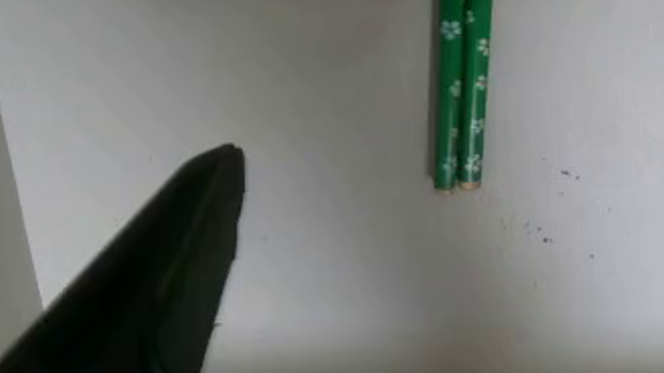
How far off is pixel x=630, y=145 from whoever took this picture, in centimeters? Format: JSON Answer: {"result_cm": 17.8}
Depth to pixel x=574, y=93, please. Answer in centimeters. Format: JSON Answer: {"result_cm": 17.1}
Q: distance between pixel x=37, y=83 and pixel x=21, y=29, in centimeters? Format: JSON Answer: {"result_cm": 1.4}
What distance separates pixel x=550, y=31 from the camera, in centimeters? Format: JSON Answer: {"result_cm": 16.3}
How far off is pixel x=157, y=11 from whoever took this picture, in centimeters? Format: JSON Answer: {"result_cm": 16.7}
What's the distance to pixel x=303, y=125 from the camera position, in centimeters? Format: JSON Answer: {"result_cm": 18.0}
